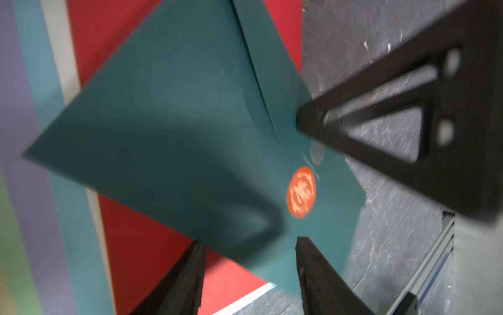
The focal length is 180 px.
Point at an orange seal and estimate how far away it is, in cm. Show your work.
Pixel: (301, 195)
Opposite edges: (300, 218), (302, 167)
Size in pixels = sqrt((302 - 300)**2 + (218 - 167)**2) = 51 px
Actual size ~ 3.7 cm
Depth = focal length * actual size / size in pixels = 180 * 3.7 / 51 = 13.1 cm
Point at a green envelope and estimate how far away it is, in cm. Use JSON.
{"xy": [177, 132], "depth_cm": 8.3}
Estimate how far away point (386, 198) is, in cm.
20.6
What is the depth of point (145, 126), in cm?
7.7
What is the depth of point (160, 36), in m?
0.075
